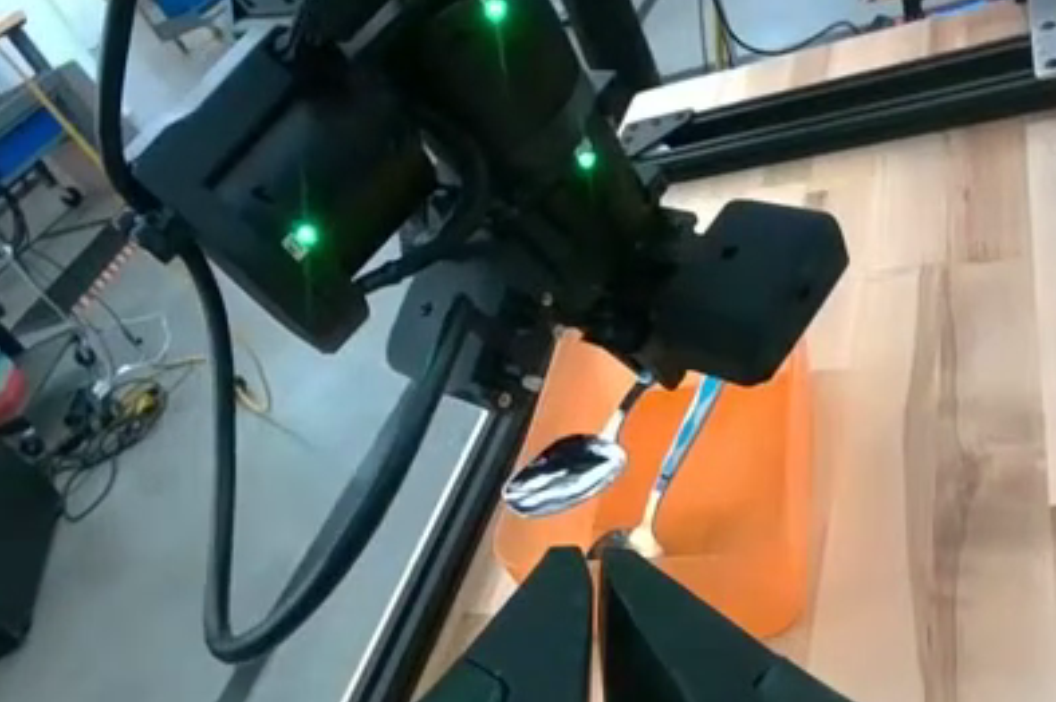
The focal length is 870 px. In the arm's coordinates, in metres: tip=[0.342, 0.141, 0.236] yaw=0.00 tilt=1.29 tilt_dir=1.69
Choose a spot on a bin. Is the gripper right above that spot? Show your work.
Bin: at (735, 505)
Where the gripper would land: below the picture
Gap right in the picture ~ 0.006 m
Gap up in the picture ~ 0.241 m
Picture right, in the arm's axes = (cos(yaw), sin(yaw)) = (cos(0.00), sin(0.00)) = (1.000, 0.000)
Picture up, in the arm's axes = (-sin(yaw), cos(yaw)) = (0.000, 1.000)
Move = gap right * picture right + gap up * picture up = 0.006 * (1.000, 0.000) + 0.241 * (0.000, 1.000) = (0.006, 0.241) m
New position = tip + move = (0.342, 0.141) + (0.006, 0.241) = (0.348, 0.382) m
Distance to move = sqrt(0.006**2 + 0.241**2) = 0.241 m
Lined up (within 0.02 m)? 0.241 >= 0.02, so no
